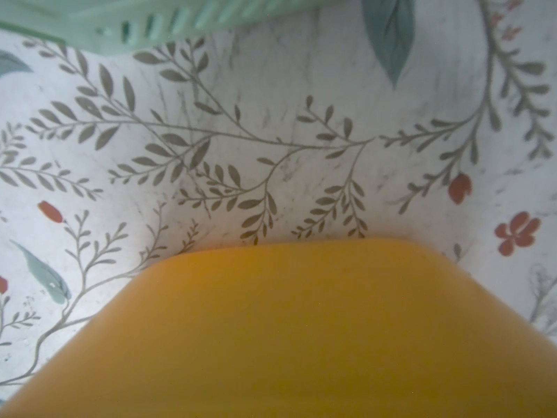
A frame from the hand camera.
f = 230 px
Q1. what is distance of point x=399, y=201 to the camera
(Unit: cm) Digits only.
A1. 8.7

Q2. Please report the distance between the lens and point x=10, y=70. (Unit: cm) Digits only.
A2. 7.6

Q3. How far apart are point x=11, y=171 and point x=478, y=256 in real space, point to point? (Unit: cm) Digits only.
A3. 18.5

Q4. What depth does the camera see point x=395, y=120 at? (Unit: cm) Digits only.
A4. 7.7

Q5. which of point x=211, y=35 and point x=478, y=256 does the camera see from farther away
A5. point x=478, y=256

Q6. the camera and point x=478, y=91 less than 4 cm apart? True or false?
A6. False

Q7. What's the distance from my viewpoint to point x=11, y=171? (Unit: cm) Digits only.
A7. 8.9

